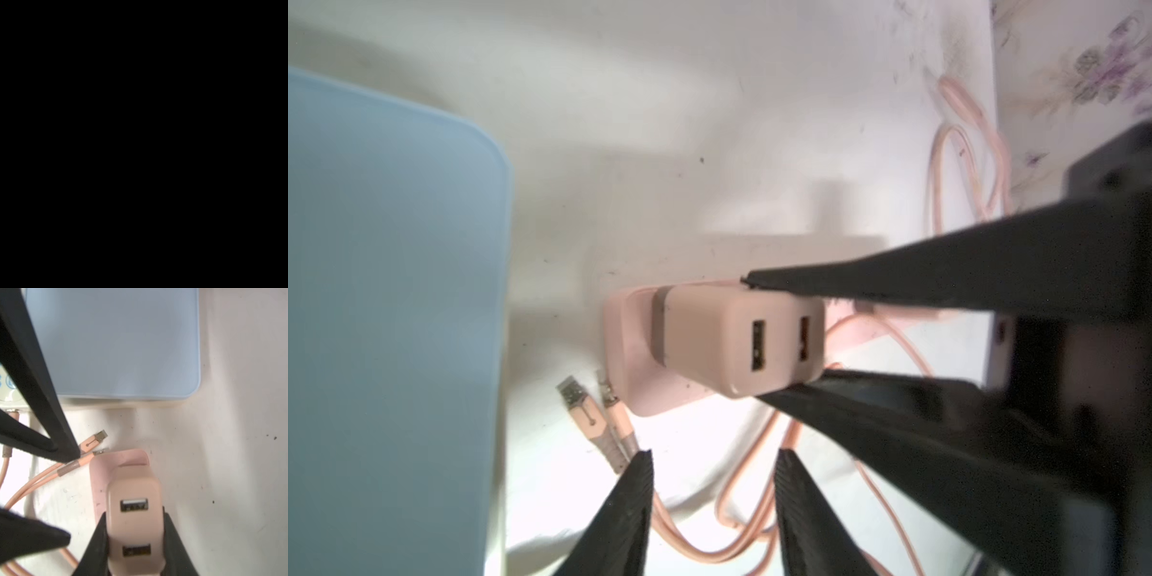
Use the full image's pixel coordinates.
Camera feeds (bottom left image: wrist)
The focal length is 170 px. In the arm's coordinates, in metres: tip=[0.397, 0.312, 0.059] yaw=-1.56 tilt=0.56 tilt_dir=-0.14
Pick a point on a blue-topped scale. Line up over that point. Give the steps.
Blue-topped scale: at (115, 336)
Where the gripper would land: (136, 521)
Offset right in the picture ≈ -0.015 m
Offset up in the picture ≈ 0.111 m
Picture right, in the arm's axes = (cos(yaw), sin(yaw)) = (cos(-1.56), sin(-1.56)) = (0.011, -1.000)
Picture up, in the arm's axes = (-sin(yaw), cos(yaw)) = (1.000, 0.011)
Move = offset right · picture right + offset up · picture up = -0.015 · (0.011, -1.000) + 0.111 · (1.000, 0.011) = (0.111, 0.016) m
New position = tip + move = (0.397, 0.312) + (0.111, 0.016) = (0.508, 0.328) m
Distance to move = √(0.111² + 0.016²) = 0.112 m
Lined up before the move (within 0.02 m)? 0.112 ≥ 0.02, so no
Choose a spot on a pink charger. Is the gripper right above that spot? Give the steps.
Pink charger: at (134, 484)
Where the gripper would land: (136, 521)
Offset right in the picture ≈ -0.004 m
Offset up in the picture ≈ 0.025 m
Picture right, in the arm's axes = (cos(yaw), sin(yaw)) = (cos(-1.56), sin(-1.56)) = (0.011, -1.000)
Picture up, in the arm's axes = (-sin(yaw), cos(yaw)) = (1.000, 0.011)
Move = offset right · picture right + offset up · picture up = -0.004 · (0.011, -1.000) + 0.025 · (1.000, 0.011) = (0.025, 0.004) m
New position = tip + move = (0.397, 0.312) + (0.025, 0.004) = (0.422, 0.316) m
Distance to move = √(0.025² + 0.004²) = 0.025 m
Lined up (within 0.02 m)? 0.025 ≥ 0.02, so no
